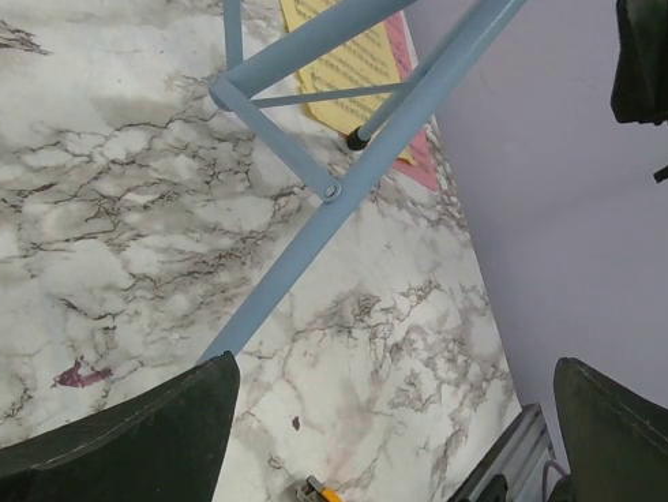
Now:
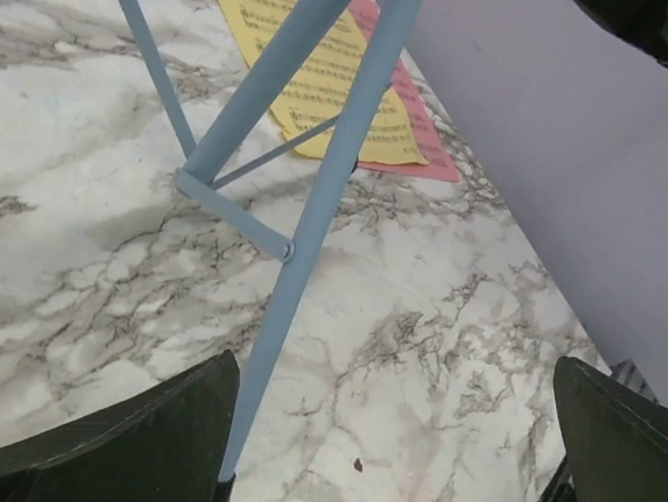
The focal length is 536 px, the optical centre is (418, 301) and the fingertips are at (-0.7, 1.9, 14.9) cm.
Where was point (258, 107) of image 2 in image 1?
[318, 48]
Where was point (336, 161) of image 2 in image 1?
[403, 123]
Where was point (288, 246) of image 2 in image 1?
[335, 187]
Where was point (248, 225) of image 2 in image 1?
[294, 154]
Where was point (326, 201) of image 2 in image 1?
[382, 157]
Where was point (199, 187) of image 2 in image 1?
[240, 100]
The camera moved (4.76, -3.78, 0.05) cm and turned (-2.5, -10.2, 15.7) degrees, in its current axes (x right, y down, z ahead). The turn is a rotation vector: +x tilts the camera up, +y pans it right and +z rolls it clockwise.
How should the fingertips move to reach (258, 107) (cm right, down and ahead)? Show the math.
Same point in image 1: (318, 48)
Lens distortion: small
Without the rotation = (318, 48) rotated by (2.5, 10.2, -15.7) degrees = (345, 50)
Disparity in x = 345 - 258 = 87 px
Pixels from centre = 345 - 418 = -73 px
Depth = (focal length * move right - pixels from centre * move ahead) / disparity = (536 * 4.76 - (-73) * 0.05) / 87 = (2551.36 - (-3.65)) / 87 = 2555.01 / 87 = 29.4 cm
Right of the camera = (x - centre x) * depth / focal length = (258 - 418) * 29.4 / 536 = -8.8 cm
Down from the camera = (y - centre y) * depth / focal length = (107 - 301) * 29.4 / 536 = -10.6 cm
Offset = (right, down, depth) - fingertips = (-8.8, -10.6, 29.4) - (-0.7, 1.9, 14.9) = (-8.1, -12.5, 14.5) cm
Would the fingertips close on that exact spot? no
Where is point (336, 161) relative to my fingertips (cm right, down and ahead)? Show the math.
Same point in image 1: (403, 123)
Lens distortion: small
Without the rotation = (403, 123) rotated by (2.5, 10.2, -15.7) degrees = (446, 94)
Disparity in x = 446 - 336 = 110 px
Pixels from centre = 446 - 418 = 28 px
Depth = (focal length * move right - pixels from centre * move ahead) / disparity = (536 * 4.76 - 28 * 0.05) / 110 = (2551.36 - 1.4) / 110 = 2549.96 / 110 = 23.2 cm
Right of the camera = (x - centre x) * depth / focal length = (336 - 418) * 23.2 / 536 = -3.5 cm
Down from the camera = (y - centre y) * depth / focal length = (161 - 301) * 23.2 / 536 = -6.1 cm
Offset = (right, down, depth) - fingertips = (-3.5, -6.1, 23.2) - (-0.7, 1.9, 14.9) = (-2.8, -8.0, 8.3) cm
Would the fingertips close on that exact spot? no
